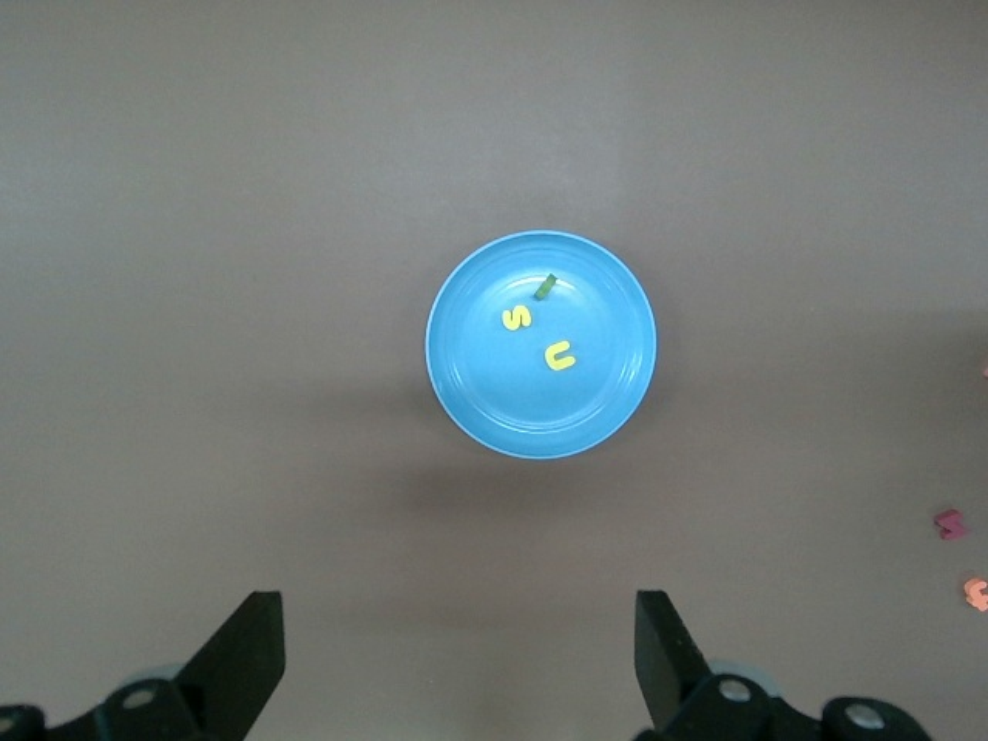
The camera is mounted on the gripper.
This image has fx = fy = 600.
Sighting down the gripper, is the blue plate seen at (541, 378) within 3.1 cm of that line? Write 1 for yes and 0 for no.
0

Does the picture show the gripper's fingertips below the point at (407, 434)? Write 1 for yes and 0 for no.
1

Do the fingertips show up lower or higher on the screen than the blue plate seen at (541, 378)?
lower

